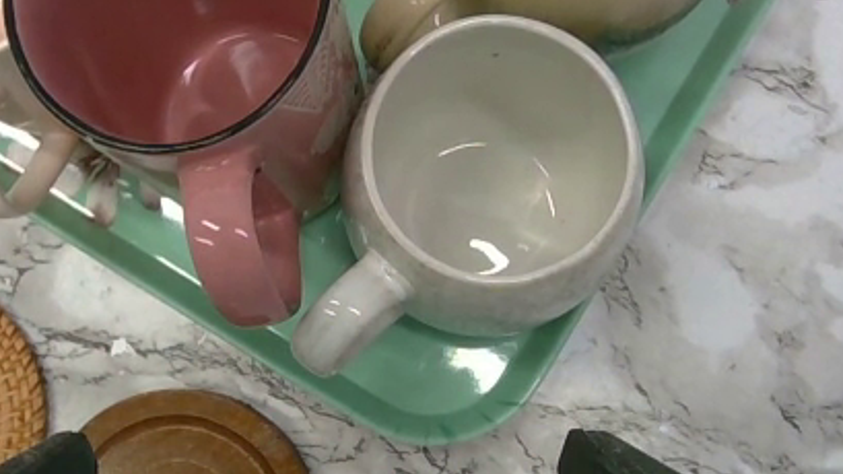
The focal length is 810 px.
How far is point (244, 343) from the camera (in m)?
0.311
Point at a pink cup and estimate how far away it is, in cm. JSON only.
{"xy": [178, 27], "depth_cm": 28.3}
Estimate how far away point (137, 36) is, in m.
0.266
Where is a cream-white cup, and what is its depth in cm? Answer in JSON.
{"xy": [493, 161], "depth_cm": 30.7}
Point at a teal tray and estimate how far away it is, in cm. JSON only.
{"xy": [429, 388], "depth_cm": 31.2}
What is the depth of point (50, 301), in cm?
33.1
